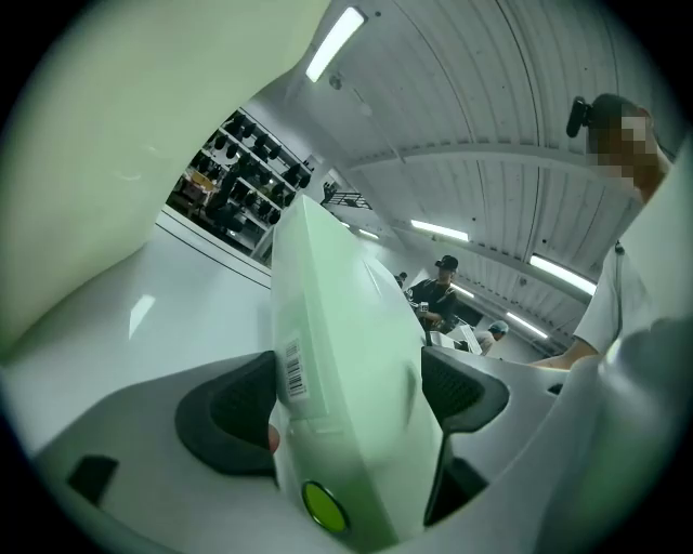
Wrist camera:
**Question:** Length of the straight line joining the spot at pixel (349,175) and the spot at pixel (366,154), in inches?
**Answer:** 30.3

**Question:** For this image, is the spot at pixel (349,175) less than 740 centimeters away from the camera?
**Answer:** Yes

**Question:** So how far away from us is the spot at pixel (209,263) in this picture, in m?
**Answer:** 0.248

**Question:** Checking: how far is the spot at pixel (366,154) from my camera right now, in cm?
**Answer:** 276.1

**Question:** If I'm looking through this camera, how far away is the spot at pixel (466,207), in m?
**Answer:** 2.219

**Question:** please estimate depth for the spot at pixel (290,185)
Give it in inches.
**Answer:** 98.2

